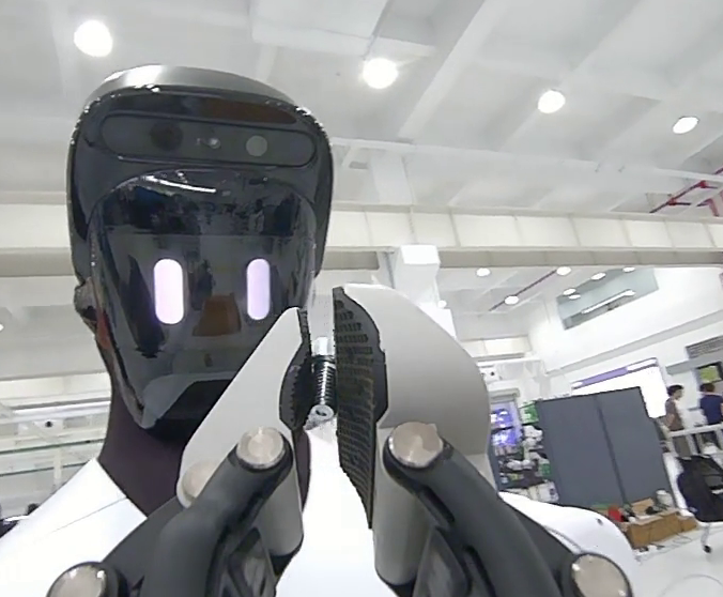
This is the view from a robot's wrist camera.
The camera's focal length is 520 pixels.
For the point at (520, 239) versus the point at (489, 108), closer to the camera is the point at (489, 108).
As the crow flies, the point at (489, 108) to the point at (634, 462) is 345 cm.
In camera coordinates, the point at (406, 26) has a depth of 401 cm.
The range from the camera to the point at (404, 78) is 438 cm.
The vector from the point at (566, 28) to the point at (404, 78) has a length of 134 cm.
The point at (634, 462) has a depth from the camera of 442 cm.
